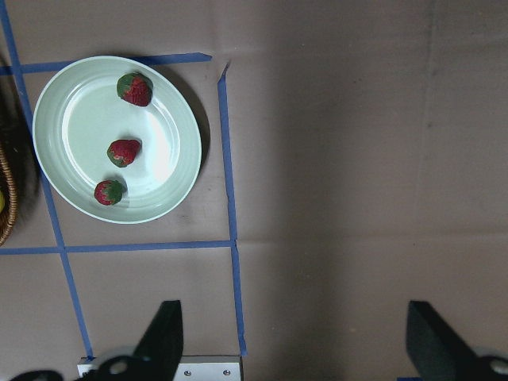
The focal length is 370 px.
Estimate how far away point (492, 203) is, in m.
0.480
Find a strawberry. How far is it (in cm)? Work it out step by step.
Location: (135, 87)
Opposite edges: (117, 89), (152, 89)
Size in pixels = 152 - 117 = 35 px
Actual size ≈ 3.8 cm
Depth = focal length * actual size / size in pixels = 370 * 3.8 / 35 = 40.2 cm
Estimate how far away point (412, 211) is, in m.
0.484
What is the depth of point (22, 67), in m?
0.430
